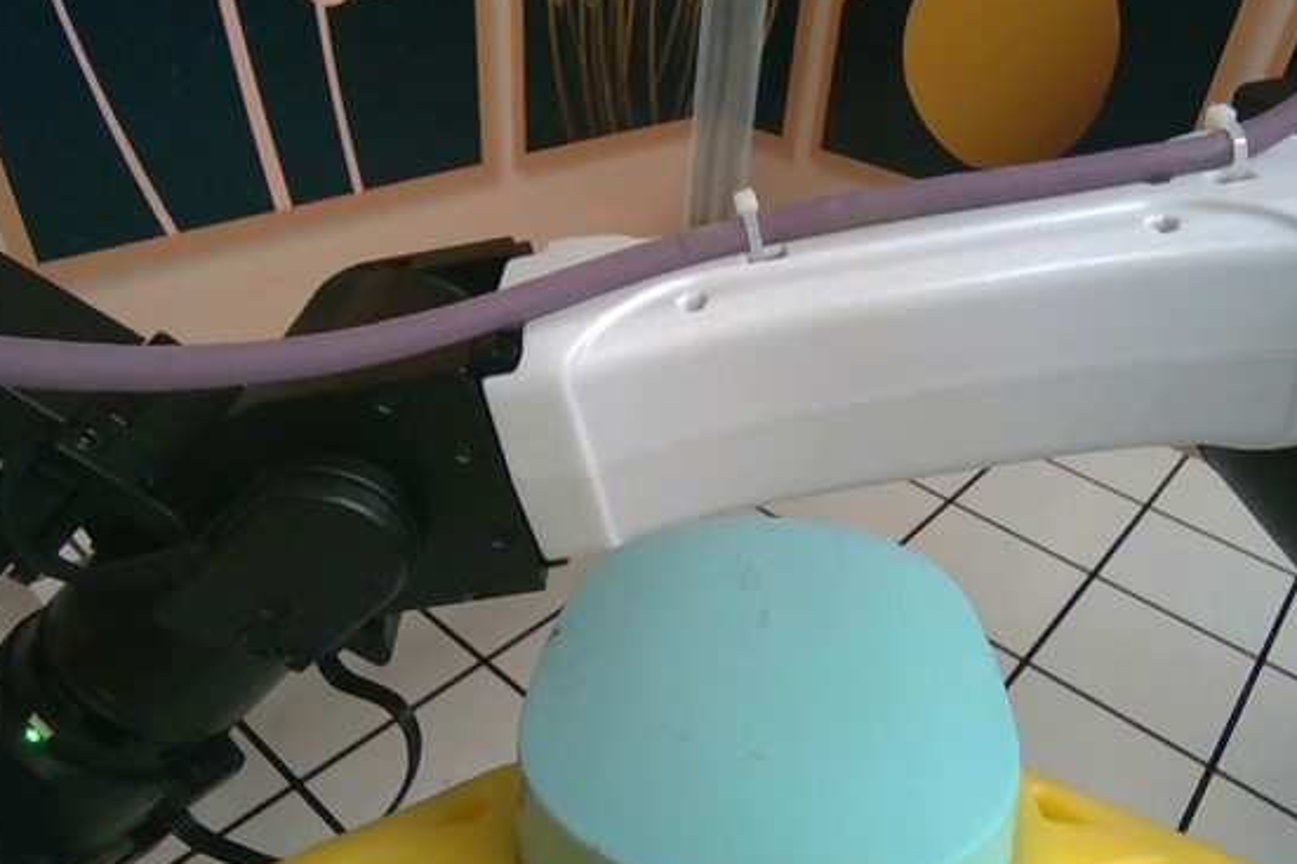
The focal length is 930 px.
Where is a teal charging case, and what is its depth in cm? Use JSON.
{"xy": [770, 747], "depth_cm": 6.9}
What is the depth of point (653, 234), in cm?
91.3
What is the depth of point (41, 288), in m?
0.204
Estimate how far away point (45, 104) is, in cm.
48.1
